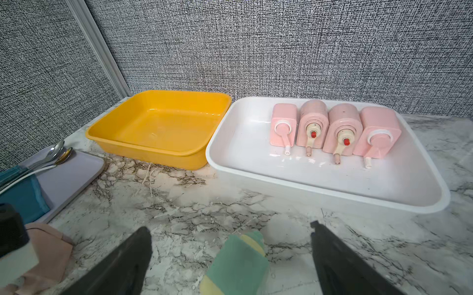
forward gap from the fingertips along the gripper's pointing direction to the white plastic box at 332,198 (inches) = 4.8
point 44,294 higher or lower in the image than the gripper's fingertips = lower
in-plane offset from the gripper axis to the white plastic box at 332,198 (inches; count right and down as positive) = [5.9, 3.5]
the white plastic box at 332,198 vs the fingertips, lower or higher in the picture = higher
